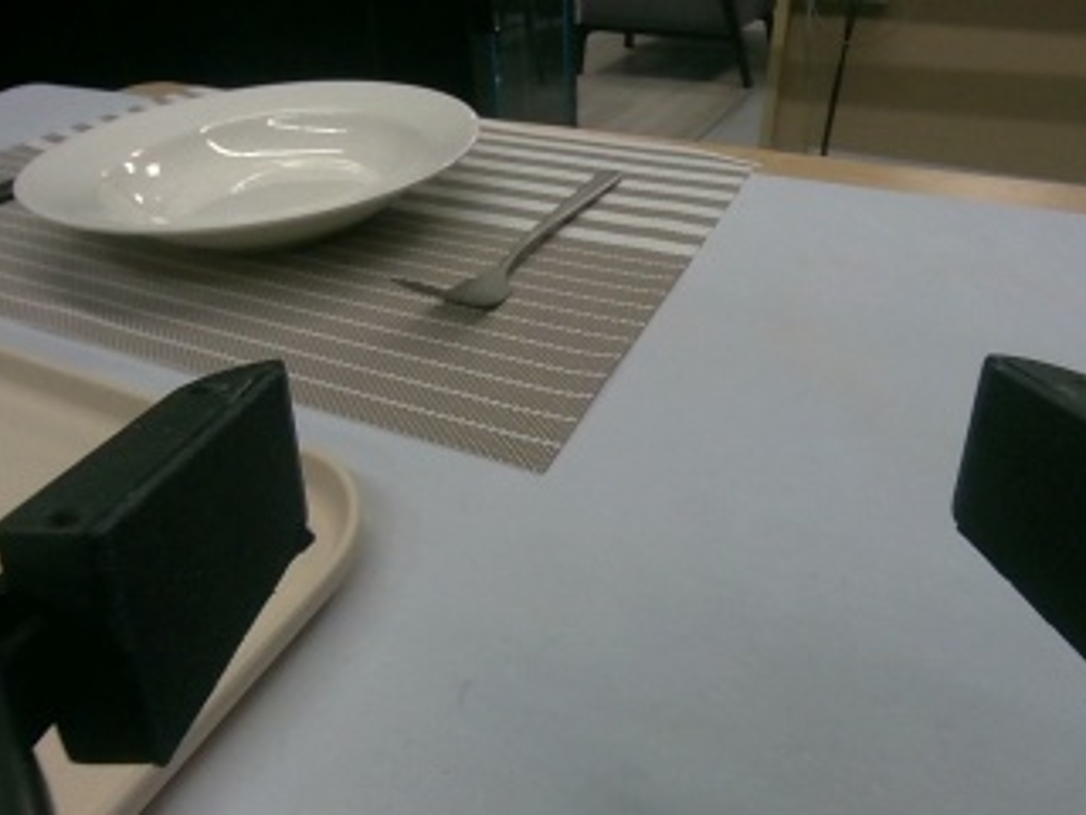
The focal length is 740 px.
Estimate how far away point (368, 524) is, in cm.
20.4
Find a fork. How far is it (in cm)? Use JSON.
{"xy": [480, 293], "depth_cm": 30.1}
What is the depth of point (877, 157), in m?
1.374
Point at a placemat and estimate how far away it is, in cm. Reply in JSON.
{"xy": [480, 382], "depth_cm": 25.5}
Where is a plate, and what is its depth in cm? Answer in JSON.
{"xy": [249, 168], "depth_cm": 40.7}
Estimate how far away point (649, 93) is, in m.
2.918
